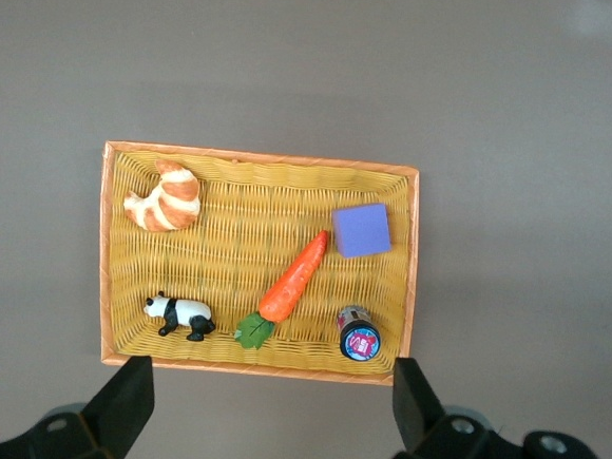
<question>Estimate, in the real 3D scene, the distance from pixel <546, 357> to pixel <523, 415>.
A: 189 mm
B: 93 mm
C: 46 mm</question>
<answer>B: 93 mm</answer>
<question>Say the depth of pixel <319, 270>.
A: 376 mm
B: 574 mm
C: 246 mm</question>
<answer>B: 574 mm</answer>
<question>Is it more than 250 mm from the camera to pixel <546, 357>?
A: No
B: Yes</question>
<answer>B: Yes</answer>
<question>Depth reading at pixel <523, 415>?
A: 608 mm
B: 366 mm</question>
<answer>A: 608 mm</answer>
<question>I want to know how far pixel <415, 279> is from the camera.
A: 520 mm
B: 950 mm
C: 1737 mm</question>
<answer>A: 520 mm</answer>
